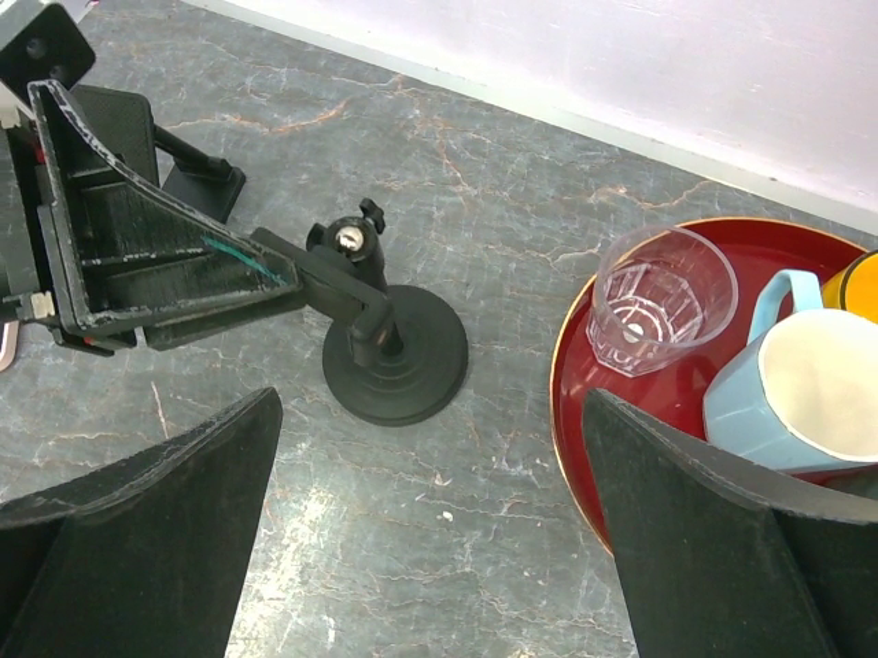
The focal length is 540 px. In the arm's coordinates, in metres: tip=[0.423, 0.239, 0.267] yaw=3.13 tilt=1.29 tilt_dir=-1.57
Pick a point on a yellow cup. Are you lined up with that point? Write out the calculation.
Yellow cup: at (852, 291)
Spot straight below the gripper: (455, 507)
Offset right in the image ≈ 0.250 m
Offset up in the image ≈ 0.112 m
Image right, in the arm's axes = (cos(yaw), sin(yaw)) = (cos(3.13), sin(3.13)) = (-1.000, 0.012)
Image up, in the arm's axes = (-sin(yaw), cos(yaw)) = (-0.012, -1.000)
Move = offset right × image right + offset up × image up = 0.250 × (-1.000, 0.012) + 0.112 × (-0.012, -1.000) = (-0.251, -0.109) m
Goal = tip + move = (0.423, 0.239) + (-0.251, -0.109) = (0.172, 0.130) m
Distance to move = √((-0.251)² + (-0.109)²) = 0.274 m
Lined up (within 0.02 m)? 0.274 ≥ 0.02, so no
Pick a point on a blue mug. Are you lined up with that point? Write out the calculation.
Blue mug: at (790, 405)
Spot straight below the gripper: (455, 507)
Offset right in the image ≈ 0.178 m
Offset up in the image ≈ 0.034 m
Image right, in the arm's axes = (cos(yaw), sin(yaw)) = (cos(3.13), sin(3.13)) = (-1.000, 0.012)
Image up, in the arm's axes = (-sin(yaw), cos(yaw)) = (-0.012, -1.000)
Move = offset right × image right + offset up × image up = 0.178 × (-1.000, 0.012) + 0.034 × (-0.012, -1.000) = (-0.178, -0.032) m
Goal = tip + move = (0.423, 0.239) + (-0.178, -0.032) = (0.245, 0.207) m
Distance to move = √((-0.178)² + (-0.032)²) = 0.181 m
Lined up (within 0.02 m)? 0.181 ≥ 0.02, so no
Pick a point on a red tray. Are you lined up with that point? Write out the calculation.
Red tray: at (760, 247)
Spot straight below the gripper: (455, 507)
Offset right in the image ≈ 0.249 m
Offset up in the image ≈ 0.191 m
Image right, in the arm's axes = (cos(yaw), sin(yaw)) = (cos(3.13), sin(3.13)) = (-1.000, 0.012)
Image up, in the arm's axes = (-sin(yaw), cos(yaw)) = (-0.012, -1.000)
Move = offset right × image right + offset up × image up = 0.249 × (-1.000, 0.012) + 0.191 × (-0.012, -1.000) = (-0.251, -0.188) m
Goal = tip + move = (0.423, 0.239) + (-0.251, -0.188) = (0.172, 0.051) m
Distance to move = √((-0.251)² + (-0.188)²) = 0.314 m
Lined up (within 0.02 m)? 0.314 ≥ 0.02, so no
